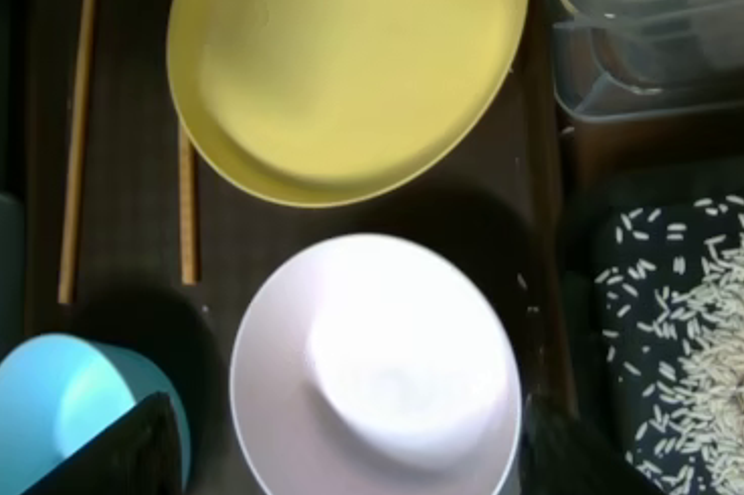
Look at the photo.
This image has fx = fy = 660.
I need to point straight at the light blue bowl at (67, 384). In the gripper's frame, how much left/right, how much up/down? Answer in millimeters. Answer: 151 millimeters left, then 164 millimeters down
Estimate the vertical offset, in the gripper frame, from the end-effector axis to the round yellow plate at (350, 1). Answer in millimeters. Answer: 32 millimeters up
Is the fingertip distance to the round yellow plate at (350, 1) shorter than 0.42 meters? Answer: yes
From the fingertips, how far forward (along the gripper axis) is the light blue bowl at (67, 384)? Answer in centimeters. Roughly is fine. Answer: about 21 centimeters
